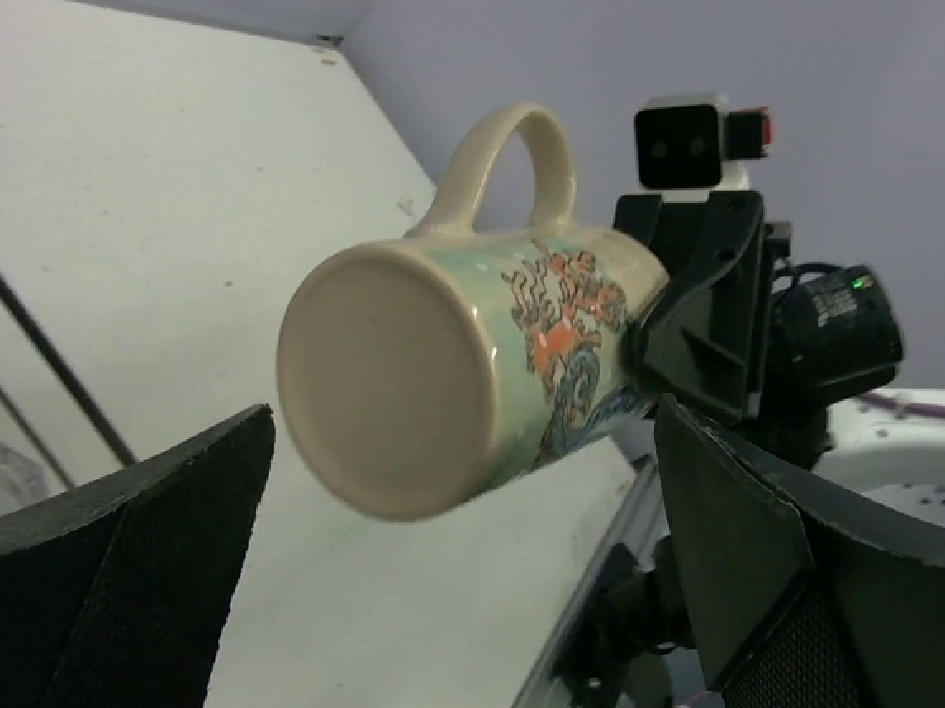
Prompt: Distance the end effector must still advance to come level with the cream printed ceramic mug?
(A) 3.7 centimeters
(B) 9.2 centimeters
(C) 2.3 centimeters
(D) 5.8 centimeters
Response: (C) 2.3 centimeters

Prompt: How far left or right of the fingertips is the cream printed ceramic mug in cm?
Response: 0.4 centimeters left.

